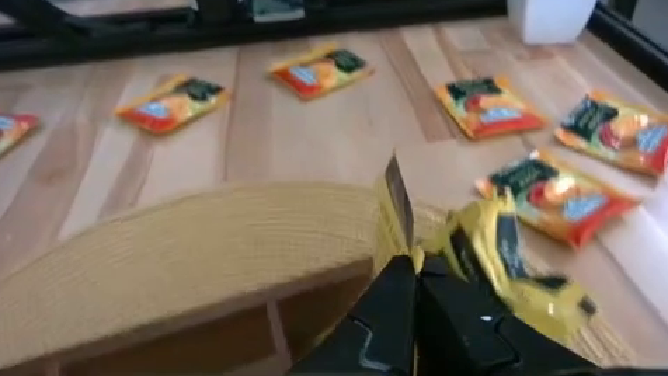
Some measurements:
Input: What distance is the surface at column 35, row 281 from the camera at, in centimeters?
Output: I'd estimate 26.6 cm.
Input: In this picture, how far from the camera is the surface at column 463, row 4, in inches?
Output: Close to 18.7 in.
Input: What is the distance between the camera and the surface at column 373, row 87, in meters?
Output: I'd estimate 0.391 m.
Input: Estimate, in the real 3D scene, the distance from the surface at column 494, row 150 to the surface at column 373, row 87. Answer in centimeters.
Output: Somewhere around 12.6 cm.
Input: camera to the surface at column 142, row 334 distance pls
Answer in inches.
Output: Estimated at 7.5 in.
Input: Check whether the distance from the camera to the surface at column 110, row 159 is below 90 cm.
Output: Yep.
